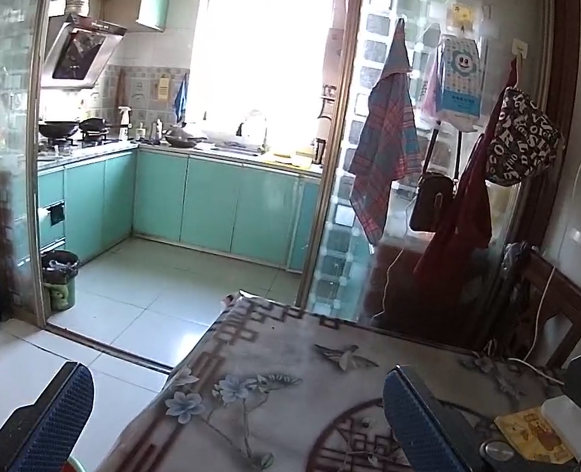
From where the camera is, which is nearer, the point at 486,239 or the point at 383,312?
the point at 486,239

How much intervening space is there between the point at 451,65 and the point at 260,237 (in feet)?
6.75

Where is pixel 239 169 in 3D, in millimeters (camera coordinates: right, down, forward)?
(-360, -477, 2754)

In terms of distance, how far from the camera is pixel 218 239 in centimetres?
294.9

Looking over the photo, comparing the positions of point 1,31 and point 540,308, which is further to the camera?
point 1,31

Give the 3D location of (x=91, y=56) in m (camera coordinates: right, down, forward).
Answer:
(-1.411, -1.359, 2.408)

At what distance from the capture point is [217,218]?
9.486 ft

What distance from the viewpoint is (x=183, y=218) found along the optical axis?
2.93m

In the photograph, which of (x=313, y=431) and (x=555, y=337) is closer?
(x=313, y=431)

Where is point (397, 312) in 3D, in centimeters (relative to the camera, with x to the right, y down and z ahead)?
(38.8, 26.5, 134.8)

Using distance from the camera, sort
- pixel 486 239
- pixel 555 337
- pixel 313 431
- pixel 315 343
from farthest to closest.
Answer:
1. pixel 486 239
2. pixel 555 337
3. pixel 315 343
4. pixel 313 431

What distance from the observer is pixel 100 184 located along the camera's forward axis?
239.2 centimetres

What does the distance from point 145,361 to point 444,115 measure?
5.212 ft

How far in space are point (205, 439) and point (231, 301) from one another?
0.42 m

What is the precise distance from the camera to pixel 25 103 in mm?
1351

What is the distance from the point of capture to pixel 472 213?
1087 millimetres

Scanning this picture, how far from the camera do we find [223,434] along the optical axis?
49.4 cm

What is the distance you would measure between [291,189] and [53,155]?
1.57m

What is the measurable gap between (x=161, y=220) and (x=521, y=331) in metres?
2.63

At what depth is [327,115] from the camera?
9.806 ft

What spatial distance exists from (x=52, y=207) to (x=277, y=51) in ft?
6.93

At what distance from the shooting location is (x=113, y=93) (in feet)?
10.35

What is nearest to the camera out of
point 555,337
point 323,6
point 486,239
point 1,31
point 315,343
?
point 315,343
